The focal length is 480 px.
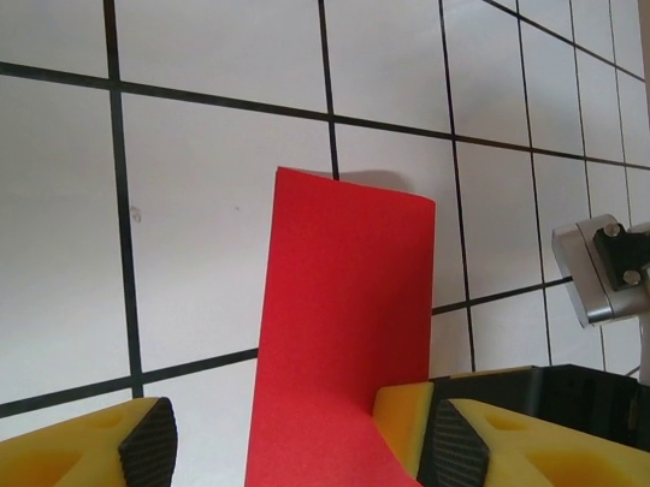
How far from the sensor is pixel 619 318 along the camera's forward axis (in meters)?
0.19

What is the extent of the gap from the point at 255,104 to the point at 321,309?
0.301 feet

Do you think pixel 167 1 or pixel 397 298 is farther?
pixel 397 298

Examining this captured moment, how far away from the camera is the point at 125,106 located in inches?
6.28

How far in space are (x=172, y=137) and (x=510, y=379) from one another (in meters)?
0.14

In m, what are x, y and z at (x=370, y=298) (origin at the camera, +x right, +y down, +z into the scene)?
(0.021, 0.026, 0.227)

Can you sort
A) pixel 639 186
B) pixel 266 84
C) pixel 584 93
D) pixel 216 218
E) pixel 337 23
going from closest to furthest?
1. pixel 216 218
2. pixel 266 84
3. pixel 337 23
4. pixel 584 93
5. pixel 639 186

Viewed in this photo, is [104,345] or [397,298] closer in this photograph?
[104,345]

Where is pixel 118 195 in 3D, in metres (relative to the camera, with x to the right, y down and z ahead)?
(-0.069, -0.016, 0.156)

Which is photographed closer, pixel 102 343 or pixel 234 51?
pixel 102 343

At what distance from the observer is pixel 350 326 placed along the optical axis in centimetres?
21.8

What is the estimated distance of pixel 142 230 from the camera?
0.527 ft

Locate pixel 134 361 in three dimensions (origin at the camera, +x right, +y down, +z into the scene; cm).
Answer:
(-6.4, 3.9, 15.5)

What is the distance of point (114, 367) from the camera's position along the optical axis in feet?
0.49

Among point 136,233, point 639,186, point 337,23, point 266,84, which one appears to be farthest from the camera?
point 639,186

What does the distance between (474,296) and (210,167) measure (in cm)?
18.7

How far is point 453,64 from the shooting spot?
29.6cm

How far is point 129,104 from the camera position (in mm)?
160

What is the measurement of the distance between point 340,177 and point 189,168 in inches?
3.02

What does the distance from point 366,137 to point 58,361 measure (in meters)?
0.17

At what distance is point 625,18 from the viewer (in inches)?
20.70

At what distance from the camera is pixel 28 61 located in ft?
0.46

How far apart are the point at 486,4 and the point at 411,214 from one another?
0.587ft
